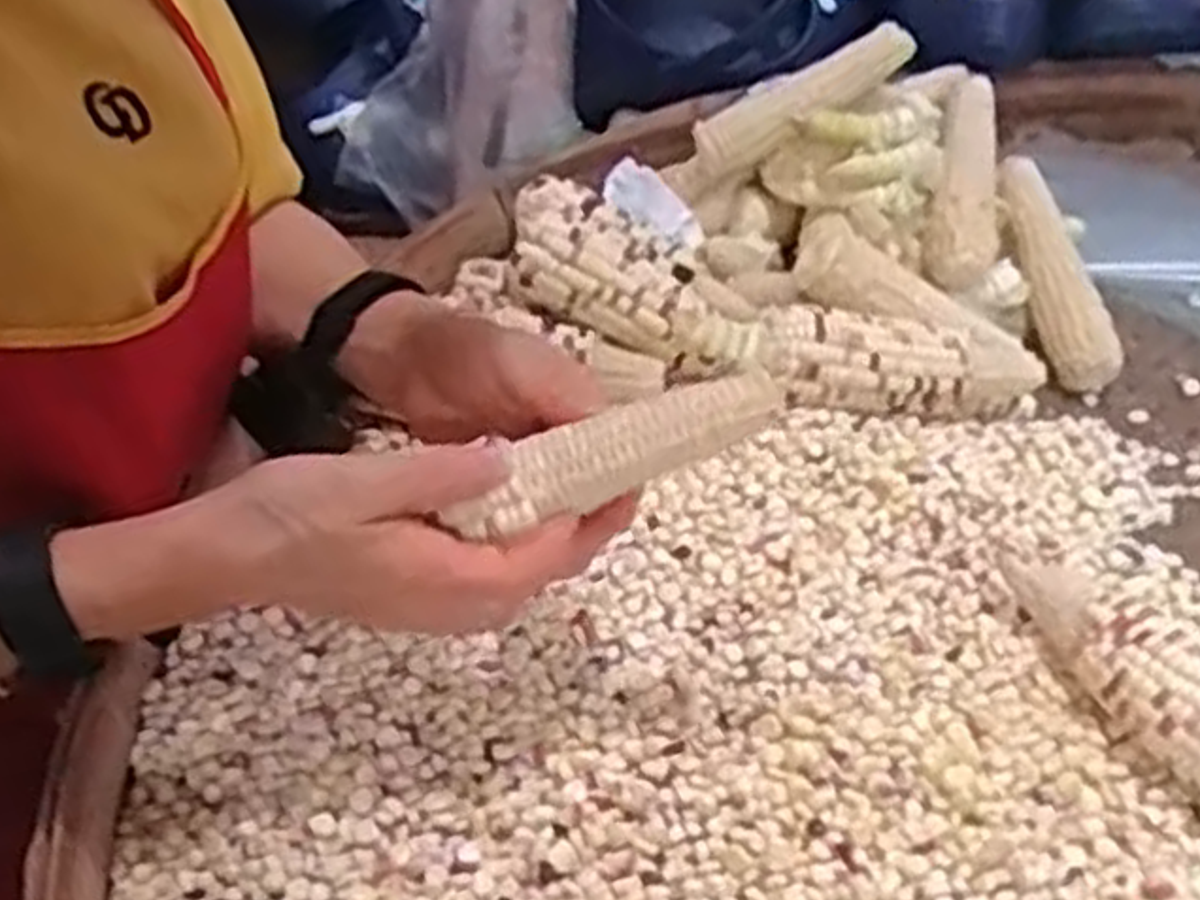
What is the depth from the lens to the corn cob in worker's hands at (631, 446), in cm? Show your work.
Edges: (440, 517), (782, 397)
Physical size across the line of sight ~ 13.2 cm
Apparent size = sqrt((782 - 440)**2 + (517 - 397)**2) = 362 px
Focal length ~ 1300 px
Distance from the camera = focal length * physical size / apparent size = 1300 * 13.2 / 362 = 47.4 cm
